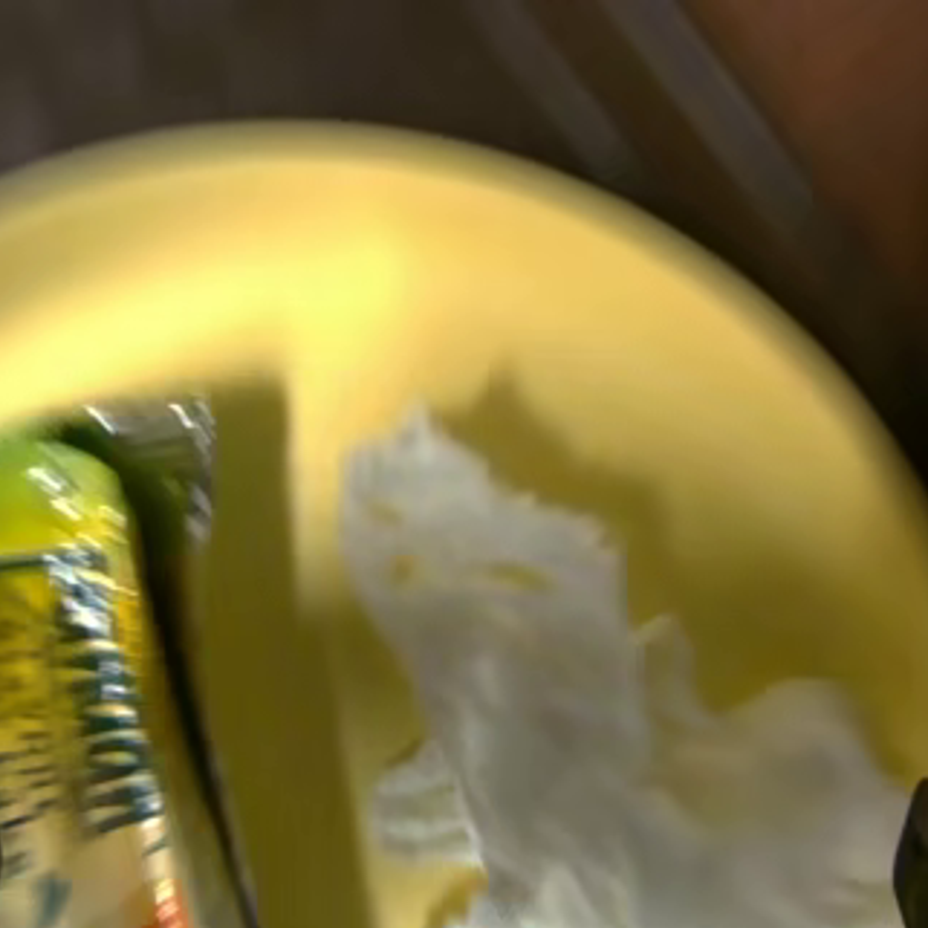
To put the green-and-orange wrapper at [67, 721] at the image centre by sliding the object itself, should it move left or right?

right

Drawing a vertical divider line midway between the green-and-orange wrapper at [67, 721] and the crumpled white tissue at [617, 782], which side of it is the green-and-orange wrapper at [67, 721] on, right or left?

left

